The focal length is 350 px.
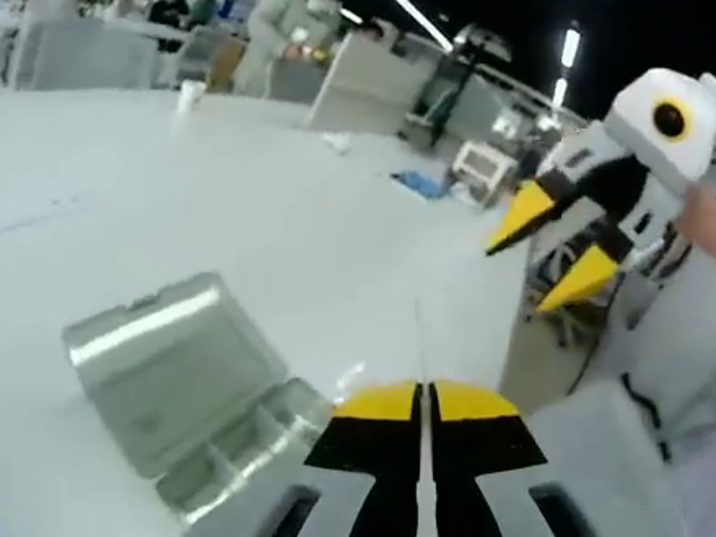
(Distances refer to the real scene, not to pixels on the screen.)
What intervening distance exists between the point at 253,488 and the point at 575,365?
7.975ft

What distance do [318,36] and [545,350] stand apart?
2.23 meters

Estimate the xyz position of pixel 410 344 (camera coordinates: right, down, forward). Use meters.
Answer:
(0.068, 0.101, 0.449)

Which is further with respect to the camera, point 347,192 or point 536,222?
point 347,192

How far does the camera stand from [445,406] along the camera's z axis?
9.3 cm

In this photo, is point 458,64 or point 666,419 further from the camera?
point 458,64

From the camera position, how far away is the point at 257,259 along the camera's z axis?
46.7cm

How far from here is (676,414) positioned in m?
1.10

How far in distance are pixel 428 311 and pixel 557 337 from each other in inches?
83.33

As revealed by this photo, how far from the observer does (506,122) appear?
4.83 metres

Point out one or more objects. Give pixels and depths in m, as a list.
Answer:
- bench [130, 213]: 0.415 m

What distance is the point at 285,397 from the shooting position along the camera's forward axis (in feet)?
0.86

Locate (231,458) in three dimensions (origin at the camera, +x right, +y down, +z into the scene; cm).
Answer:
(-9.8, 13.9, 21.7)

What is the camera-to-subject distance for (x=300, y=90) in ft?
4.75

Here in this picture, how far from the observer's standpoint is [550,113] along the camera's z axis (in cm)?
445.4

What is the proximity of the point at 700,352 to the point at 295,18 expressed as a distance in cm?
265.1

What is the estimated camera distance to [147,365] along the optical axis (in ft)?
0.71

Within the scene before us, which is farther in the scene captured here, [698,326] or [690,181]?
[698,326]
